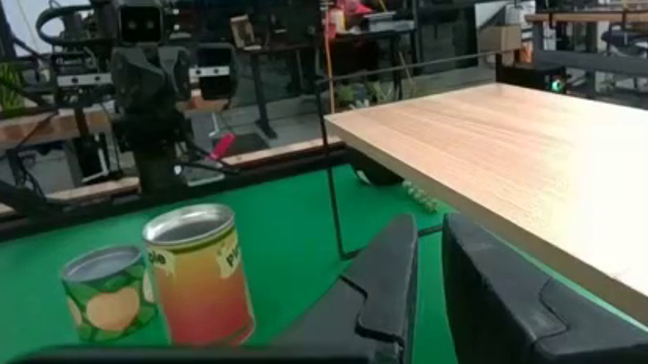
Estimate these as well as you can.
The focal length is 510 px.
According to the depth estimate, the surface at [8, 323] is 51 centimetres from the camera.
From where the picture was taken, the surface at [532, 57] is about 417 centimetres away.
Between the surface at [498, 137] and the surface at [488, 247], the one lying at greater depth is the surface at [498, 137].
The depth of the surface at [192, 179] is 79 centimetres.
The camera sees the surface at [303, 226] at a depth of 62 centimetres.
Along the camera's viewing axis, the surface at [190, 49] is 60 centimetres out.
